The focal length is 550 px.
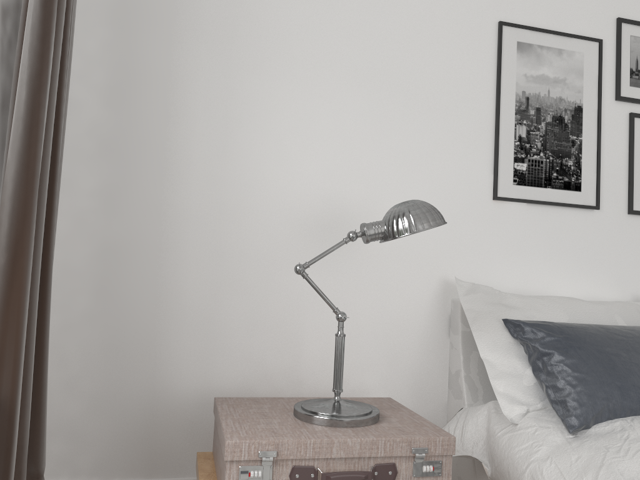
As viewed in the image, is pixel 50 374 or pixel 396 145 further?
pixel 396 145

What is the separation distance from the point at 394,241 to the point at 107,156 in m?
1.18

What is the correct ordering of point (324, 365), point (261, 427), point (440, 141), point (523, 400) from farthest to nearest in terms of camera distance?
1. point (440, 141)
2. point (324, 365)
3. point (523, 400)
4. point (261, 427)

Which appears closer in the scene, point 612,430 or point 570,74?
point 612,430

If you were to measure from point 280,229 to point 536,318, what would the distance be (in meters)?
1.04

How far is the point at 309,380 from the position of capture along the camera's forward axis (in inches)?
86.7

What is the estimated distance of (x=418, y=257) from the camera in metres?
2.35

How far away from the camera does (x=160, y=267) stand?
82.3 inches

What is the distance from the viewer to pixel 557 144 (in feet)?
8.30

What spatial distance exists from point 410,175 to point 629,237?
1134 millimetres

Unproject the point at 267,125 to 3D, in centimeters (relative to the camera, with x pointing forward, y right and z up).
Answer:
(222, -21, 46)

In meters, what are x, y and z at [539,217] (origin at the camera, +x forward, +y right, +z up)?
(2.50, 0.99, 0.10)

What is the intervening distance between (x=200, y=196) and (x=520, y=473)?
1.45 metres

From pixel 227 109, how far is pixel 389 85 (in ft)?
2.28

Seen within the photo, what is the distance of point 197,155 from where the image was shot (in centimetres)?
215

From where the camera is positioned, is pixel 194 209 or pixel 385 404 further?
pixel 194 209

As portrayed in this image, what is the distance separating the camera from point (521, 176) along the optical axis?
248 cm

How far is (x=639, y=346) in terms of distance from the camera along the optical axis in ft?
6.34

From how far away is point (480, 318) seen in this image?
6.95 ft

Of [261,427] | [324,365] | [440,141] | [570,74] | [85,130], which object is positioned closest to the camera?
[261,427]

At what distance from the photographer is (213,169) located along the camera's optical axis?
2.16 metres

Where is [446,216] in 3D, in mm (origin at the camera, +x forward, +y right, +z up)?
(2386, 545, 101)

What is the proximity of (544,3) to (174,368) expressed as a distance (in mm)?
2287
